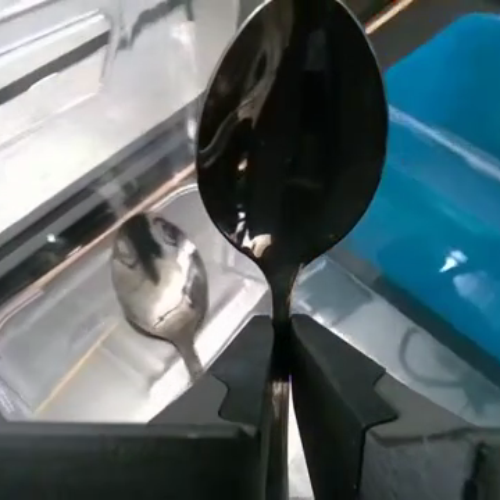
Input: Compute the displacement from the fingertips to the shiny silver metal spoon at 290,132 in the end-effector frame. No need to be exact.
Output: 2 mm right; 47 mm up; 4 mm forward
